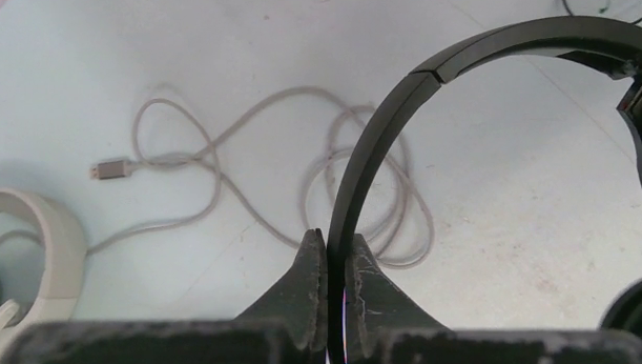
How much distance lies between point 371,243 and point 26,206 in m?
0.349

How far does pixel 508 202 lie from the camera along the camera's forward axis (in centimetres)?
37.1

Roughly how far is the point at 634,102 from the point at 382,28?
30.2cm

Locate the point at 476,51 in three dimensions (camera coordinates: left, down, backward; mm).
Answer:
(-39, -33, -111)

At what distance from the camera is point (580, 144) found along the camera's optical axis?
0.354m

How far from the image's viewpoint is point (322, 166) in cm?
41.9

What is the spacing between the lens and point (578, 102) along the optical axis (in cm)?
35.5

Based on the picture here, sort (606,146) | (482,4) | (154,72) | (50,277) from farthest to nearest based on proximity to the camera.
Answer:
(154,72), (50,277), (482,4), (606,146)

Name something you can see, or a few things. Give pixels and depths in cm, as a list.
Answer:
- black headband (392, 113): 11.5 cm

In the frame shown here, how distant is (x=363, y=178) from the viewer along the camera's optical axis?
4.66 inches

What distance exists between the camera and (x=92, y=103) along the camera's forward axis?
499mm

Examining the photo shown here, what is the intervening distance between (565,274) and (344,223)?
0.313 meters

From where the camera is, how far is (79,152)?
50.4cm

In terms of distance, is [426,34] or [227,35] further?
[227,35]

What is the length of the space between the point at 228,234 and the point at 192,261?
0.049 metres

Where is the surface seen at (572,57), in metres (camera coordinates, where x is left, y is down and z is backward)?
(-0.072, -0.036, -0.124)

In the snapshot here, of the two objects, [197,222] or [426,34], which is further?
[197,222]

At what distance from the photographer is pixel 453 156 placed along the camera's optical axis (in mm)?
385
